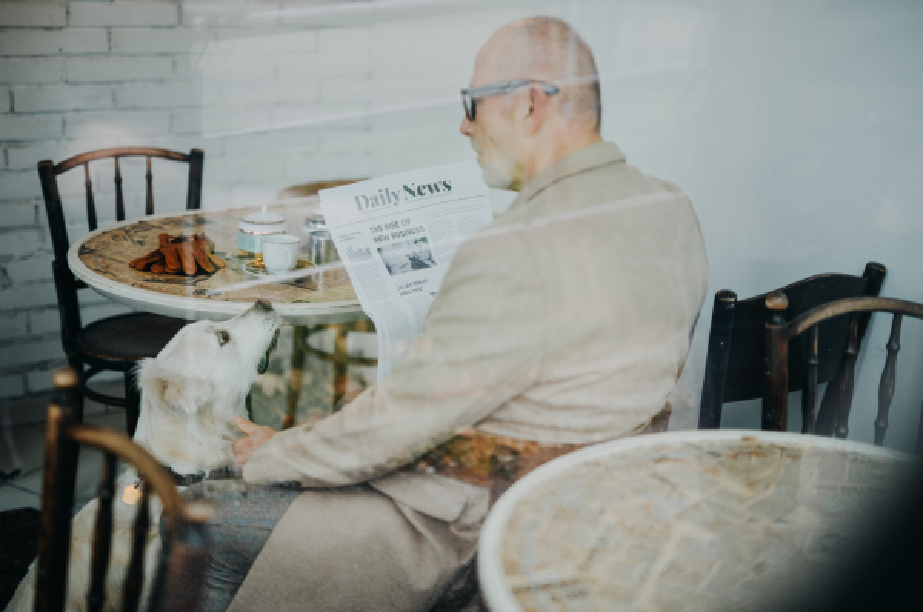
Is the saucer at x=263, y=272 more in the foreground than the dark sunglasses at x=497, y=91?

nope

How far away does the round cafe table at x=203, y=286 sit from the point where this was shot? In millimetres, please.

about 1905 mm

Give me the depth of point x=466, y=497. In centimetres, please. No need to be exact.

about 147 cm

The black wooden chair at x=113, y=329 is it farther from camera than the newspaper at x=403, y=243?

yep

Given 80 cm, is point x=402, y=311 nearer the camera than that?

nope

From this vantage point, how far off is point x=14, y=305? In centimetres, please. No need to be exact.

about 270 cm

